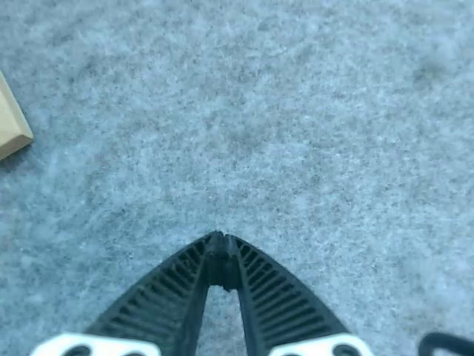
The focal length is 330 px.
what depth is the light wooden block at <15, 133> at 13.6 centimetres.
